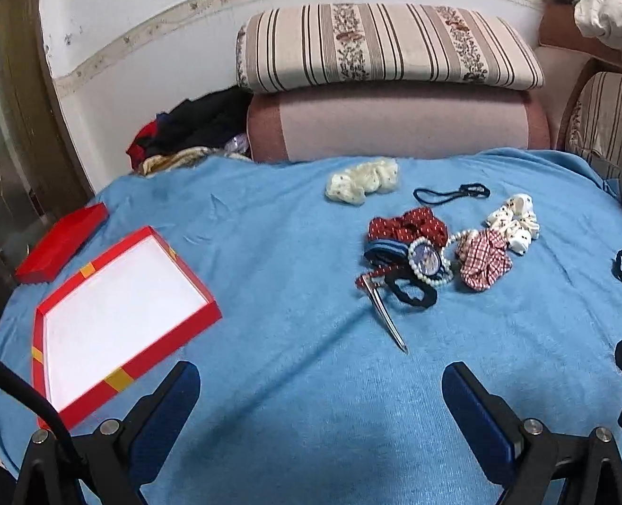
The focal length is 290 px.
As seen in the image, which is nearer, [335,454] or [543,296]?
[335,454]

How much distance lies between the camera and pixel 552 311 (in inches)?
8.91

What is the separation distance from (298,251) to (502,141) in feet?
1.95

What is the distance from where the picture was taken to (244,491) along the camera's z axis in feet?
0.50

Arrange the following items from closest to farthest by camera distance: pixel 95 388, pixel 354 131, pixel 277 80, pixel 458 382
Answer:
1. pixel 458 382
2. pixel 95 388
3. pixel 277 80
4. pixel 354 131

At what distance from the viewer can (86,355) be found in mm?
262

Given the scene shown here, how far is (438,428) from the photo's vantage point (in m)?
0.17

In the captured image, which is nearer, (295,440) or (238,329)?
(295,440)

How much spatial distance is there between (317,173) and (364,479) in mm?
517

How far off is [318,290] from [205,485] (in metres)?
0.22

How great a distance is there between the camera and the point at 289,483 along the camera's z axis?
0.510 ft

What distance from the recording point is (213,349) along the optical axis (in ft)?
0.87

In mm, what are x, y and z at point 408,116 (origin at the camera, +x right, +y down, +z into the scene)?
(218, -314, 586)

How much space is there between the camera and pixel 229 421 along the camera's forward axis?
197 millimetres

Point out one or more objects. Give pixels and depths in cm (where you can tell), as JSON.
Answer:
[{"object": "open red box", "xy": [116, 319], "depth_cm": 30.6}, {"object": "pearl-ringed watch", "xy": [427, 257], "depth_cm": 29.9}, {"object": "red lid", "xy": [58, 243]}]

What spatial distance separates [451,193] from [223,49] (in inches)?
32.30

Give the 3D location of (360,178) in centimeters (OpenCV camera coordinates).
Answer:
(7.5, -11.5, 43.4)

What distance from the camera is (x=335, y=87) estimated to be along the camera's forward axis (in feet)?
1.94
